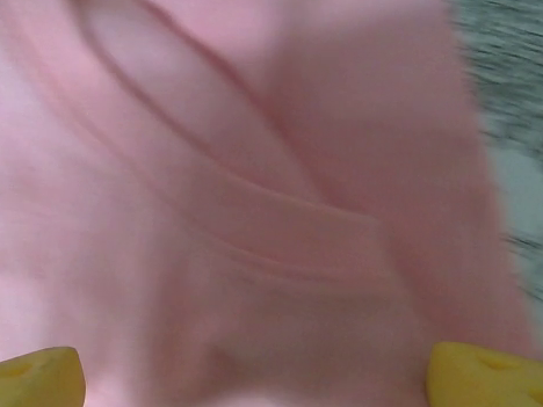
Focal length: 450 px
[request] Starting from the current fingertip position, how should the arm move in the gripper frame to reach the pink cloth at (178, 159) in inches? Digits only. Positive means left and up and forward.
[reply] [0.8, 1.2, 1.7]
